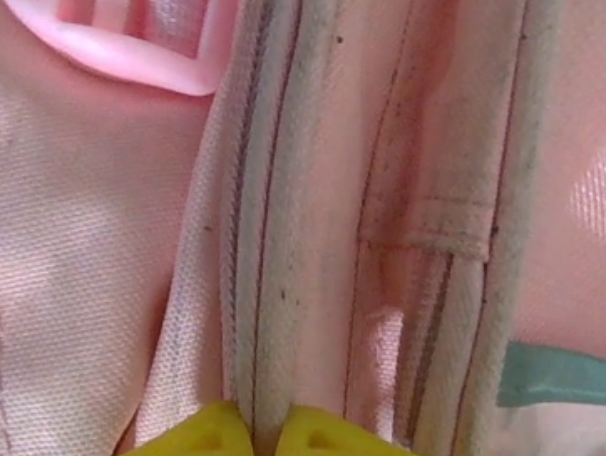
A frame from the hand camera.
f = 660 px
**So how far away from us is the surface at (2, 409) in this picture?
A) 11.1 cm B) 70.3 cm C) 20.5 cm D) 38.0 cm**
A) 11.1 cm

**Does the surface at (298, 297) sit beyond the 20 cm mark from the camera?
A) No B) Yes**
A) No

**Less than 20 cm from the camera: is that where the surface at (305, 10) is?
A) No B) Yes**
B) Yes

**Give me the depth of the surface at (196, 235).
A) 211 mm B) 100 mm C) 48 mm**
B) 100 mm

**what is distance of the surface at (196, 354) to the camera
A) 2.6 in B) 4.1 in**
B) 4.1 in

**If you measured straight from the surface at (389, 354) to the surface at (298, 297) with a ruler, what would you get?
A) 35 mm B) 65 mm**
A) 35 mm

